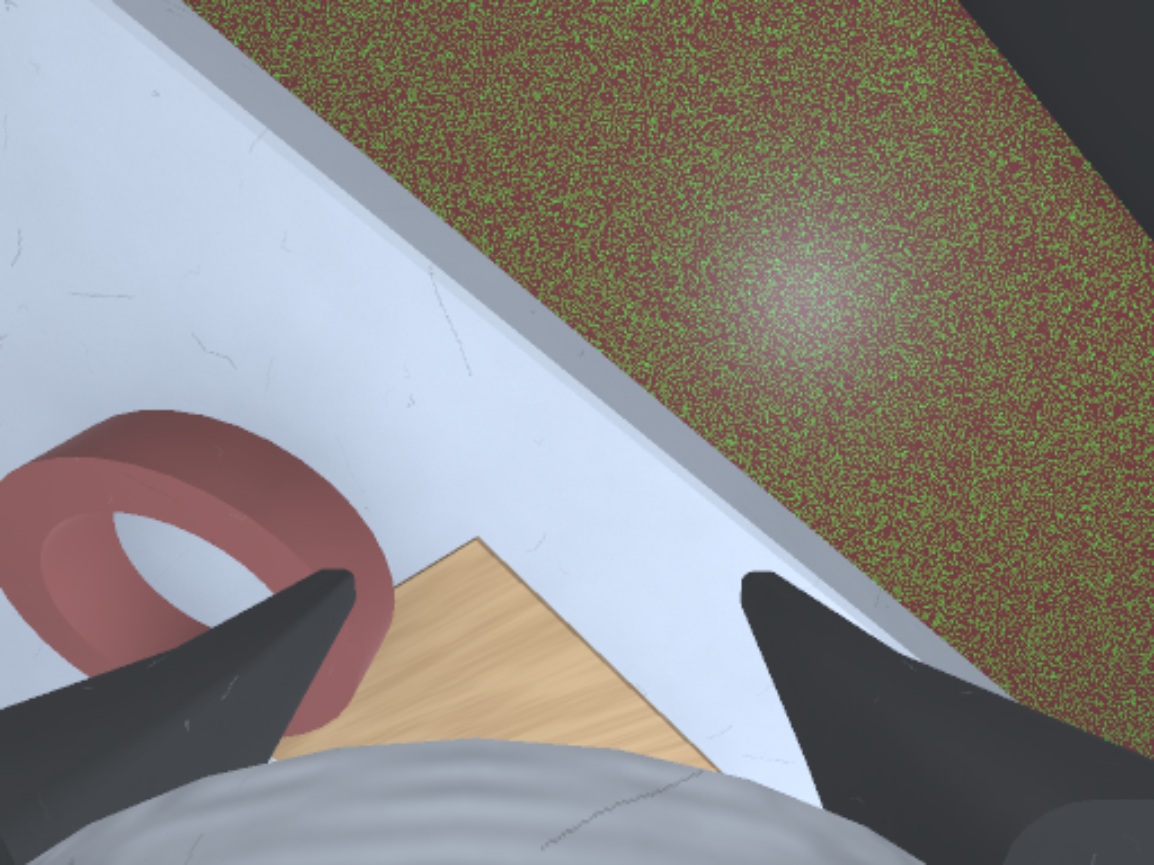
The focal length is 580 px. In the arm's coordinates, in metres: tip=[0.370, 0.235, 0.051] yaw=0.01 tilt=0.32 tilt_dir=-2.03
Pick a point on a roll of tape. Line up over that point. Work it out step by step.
Roll of tape: at (199, 496)
Going straight down, the gripper lands at: (591, 423)
Error right in the image ≈ -0.090 m
Error up in the image ≈ -0.014 m
Image right, in the arm's axes = (cos(yaw), sin(yaw)) = (cos(0.01), sin(0.01)) = (1.000, 0.010)
Image up, in the arm's axes = (-sin(yaw), cos(yaw)) = (-0.010, 1.000)
Move = error right × image right + error up × image up = -0.090 × (1.000, 0.010) + (-0.014) × (-0.010, 1.000) = (-0.090, -0.015) m
New position = tip + move = (0.370, 0.235) + (-0.090, -0.015) = (0.280, 0.220) m
Length of the move = √((-0.090)² + (-0.015)²) = 0.091 m
Lined up already (within 0.02 m)? 0.091 ≥ 0.02, so no
